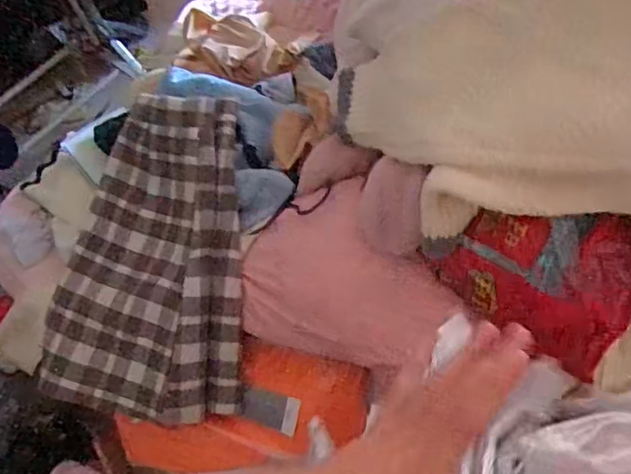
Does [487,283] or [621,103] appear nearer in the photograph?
[621,103]

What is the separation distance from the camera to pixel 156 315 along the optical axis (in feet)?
2.48

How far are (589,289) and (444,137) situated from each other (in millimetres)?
201

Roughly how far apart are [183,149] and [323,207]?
225 millimetres

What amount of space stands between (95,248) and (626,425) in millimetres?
724

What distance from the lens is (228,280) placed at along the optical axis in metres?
0.73

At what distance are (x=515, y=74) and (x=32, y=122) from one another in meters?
1.56

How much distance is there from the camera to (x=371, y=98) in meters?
0.64

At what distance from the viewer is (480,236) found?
0.58 meters

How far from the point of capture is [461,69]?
0.55m

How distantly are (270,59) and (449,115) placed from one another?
0.42m

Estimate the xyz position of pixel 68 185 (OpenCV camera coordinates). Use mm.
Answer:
(-374, -77, 895)

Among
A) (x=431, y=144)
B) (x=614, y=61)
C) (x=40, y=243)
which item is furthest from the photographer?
(x=40, y=243)

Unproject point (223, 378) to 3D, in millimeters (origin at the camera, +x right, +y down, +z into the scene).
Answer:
(-116, 180, 744)

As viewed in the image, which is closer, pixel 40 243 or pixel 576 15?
pixel 576 15

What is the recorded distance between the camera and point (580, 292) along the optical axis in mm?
551

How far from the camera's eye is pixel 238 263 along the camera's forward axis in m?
0.73

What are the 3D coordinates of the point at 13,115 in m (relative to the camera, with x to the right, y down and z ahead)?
(-0.839, -0.337, 1.648)

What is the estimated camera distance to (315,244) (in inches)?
27.22

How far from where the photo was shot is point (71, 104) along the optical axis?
5.808 feet

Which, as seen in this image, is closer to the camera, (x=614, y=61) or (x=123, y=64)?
(x=614, y=61)

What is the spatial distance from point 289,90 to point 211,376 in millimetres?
446

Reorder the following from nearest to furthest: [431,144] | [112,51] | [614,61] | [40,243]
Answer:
1. [614,61]
2. [431,144]
3. [40,243]
4. [112,51]
